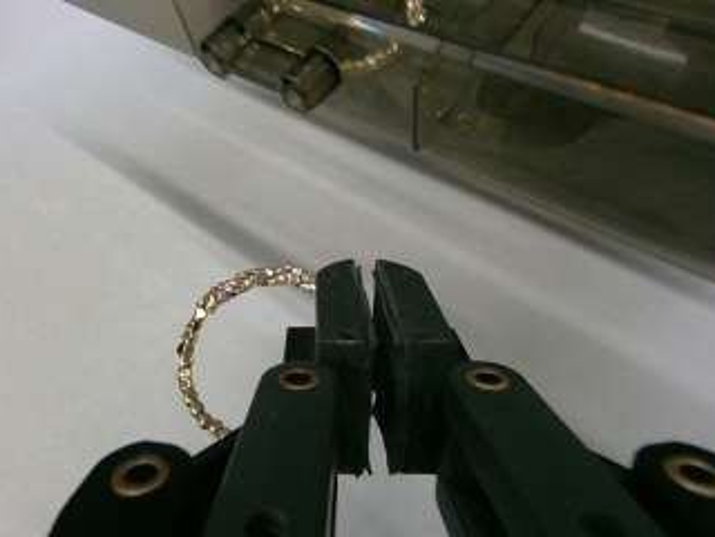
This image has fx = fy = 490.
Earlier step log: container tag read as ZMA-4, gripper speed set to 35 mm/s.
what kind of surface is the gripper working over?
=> It's a plain, smooth white or light grey surface.
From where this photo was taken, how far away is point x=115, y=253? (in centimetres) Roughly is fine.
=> Point x=115, y=253 appears at a camera distance of 18 centimeters.
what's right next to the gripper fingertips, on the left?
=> a sparkly gold bracelet-like band
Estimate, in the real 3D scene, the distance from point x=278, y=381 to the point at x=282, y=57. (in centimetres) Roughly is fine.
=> Between point x=278, y=381 and the point at x=282, y=57, the distance is 7 centimeters.
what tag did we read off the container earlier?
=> ZMA-4
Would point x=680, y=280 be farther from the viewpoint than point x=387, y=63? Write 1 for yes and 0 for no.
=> 1
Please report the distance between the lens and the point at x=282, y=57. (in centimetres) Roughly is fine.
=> From where the picture was taken, the point at x=282, y=57 is about 10 centimeters away.
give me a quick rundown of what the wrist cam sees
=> Black gripper jaws come in from the bottom, with a sparkly gold ring-shaped band lying just left of the fingertips. A see-through, smoky-tinted container runs across the top, with more gold jewelry-like pieces visible in it. The surface underneath is pale and otherwise clear.
